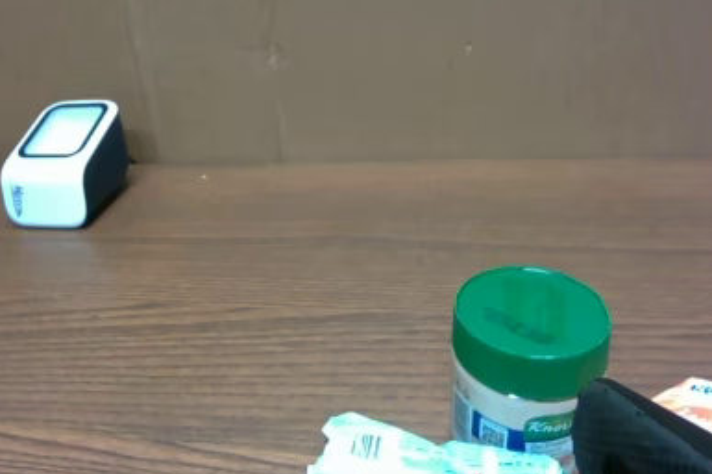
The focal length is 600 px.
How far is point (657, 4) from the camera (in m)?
0.51
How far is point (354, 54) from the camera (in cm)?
59.1
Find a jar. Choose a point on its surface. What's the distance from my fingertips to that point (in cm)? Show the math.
Where the fingertips would meet: pixel (287, 414), depth ≈ 9.5 cm
Jar: pixel (529, 341), depth ≈ 24.5 cm
Ahead = object depth - fingertip depth = 24.5 - 9.5 = 15.0 cm
Right of the fingertips ≈ 9.9 cm
Down from the fingertips ≈ 2.6 cm
Straight-line distance = √(ahead² + right² + down²) = √(15.0² + 9.9² + 2.6²) = 18.2 cm
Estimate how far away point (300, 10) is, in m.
0.58
